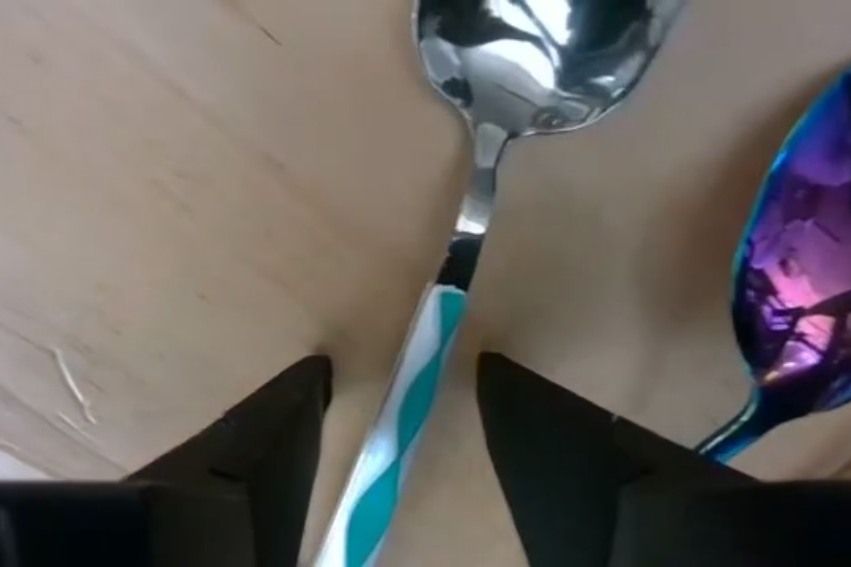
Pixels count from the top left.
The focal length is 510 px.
Along its own axes, the gripper should go toward the iridescent spoon at pixel (796, 268) by 0.06 meters right and 0.03 meters up.
Along its own axes, the gripper should go toward the teal-handled spoon at pixel (481, 205) by 0.01 meters right and 0.04 meters up.
